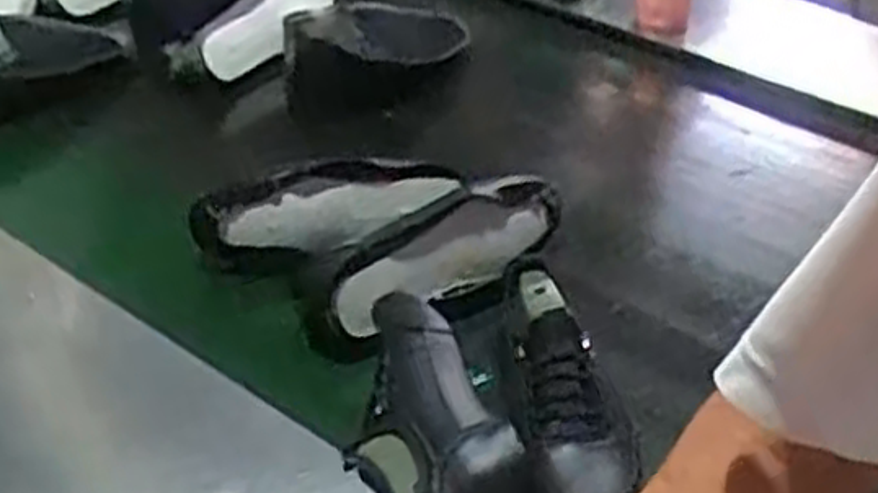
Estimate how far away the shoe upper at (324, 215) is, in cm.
105.4
